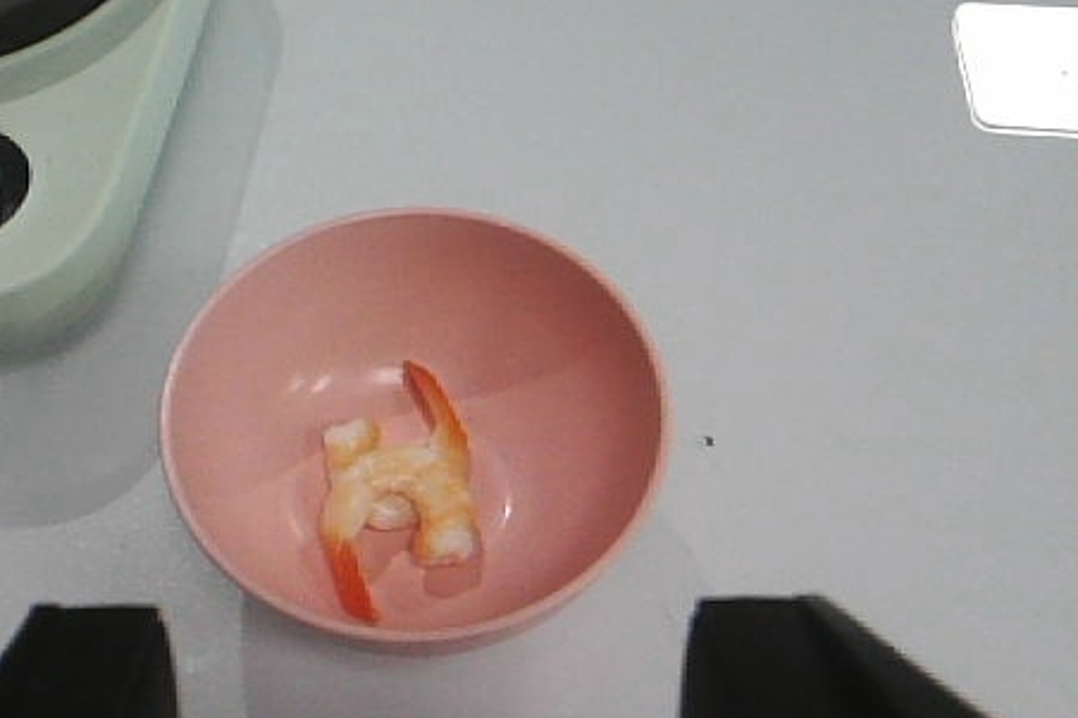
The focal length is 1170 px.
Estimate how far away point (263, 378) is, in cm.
34.8
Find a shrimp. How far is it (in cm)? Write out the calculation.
Position in the image: (413, 483)
Endpoints: (326, 498), (468, 482)
Apparent size = √((468 - 326)² + (498 - 482)²) = 143 px
Real size ≈ 4.2 cm
Depth = focal length × real size / apparent size = 1170 × 4.2 / 143 = 34.4 cm
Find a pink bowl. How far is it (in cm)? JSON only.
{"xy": [535, 344], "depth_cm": 35.8}
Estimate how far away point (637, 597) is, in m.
0.344
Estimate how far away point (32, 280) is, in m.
0.339
